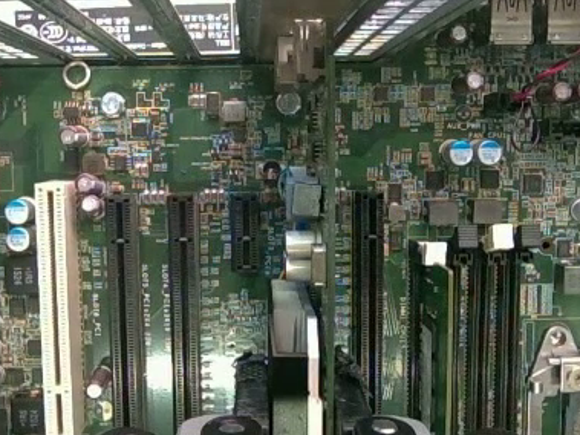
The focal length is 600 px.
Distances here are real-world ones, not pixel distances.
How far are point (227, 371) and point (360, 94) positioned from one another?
0.10 meters

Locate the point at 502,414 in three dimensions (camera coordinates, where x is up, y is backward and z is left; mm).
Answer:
(-68, -216, -74)

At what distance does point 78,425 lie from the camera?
0.653 feet

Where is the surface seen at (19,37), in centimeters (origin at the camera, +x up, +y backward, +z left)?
(4.6, -14.8, 6.9)

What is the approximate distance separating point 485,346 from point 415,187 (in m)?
0.06

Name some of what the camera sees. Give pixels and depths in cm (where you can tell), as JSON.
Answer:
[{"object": "white-and-black sticker", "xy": [140, 28]}, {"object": "motherboard", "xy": [415, 198], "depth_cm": 20.6}]

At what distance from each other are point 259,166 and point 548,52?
104 millimetres

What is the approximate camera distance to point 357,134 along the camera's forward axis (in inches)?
7.98

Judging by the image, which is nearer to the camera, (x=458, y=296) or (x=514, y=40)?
(x=514, y=40)

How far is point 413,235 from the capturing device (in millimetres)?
208

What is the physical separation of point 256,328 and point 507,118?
0.11 meters

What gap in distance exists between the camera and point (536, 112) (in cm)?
20.4

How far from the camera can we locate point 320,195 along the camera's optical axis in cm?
14.4

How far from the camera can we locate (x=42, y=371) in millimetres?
205

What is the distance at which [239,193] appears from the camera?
0.660 ft

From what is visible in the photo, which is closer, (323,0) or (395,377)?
(323,0)

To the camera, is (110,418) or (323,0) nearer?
(323,0)

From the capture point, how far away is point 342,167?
204 millimetres
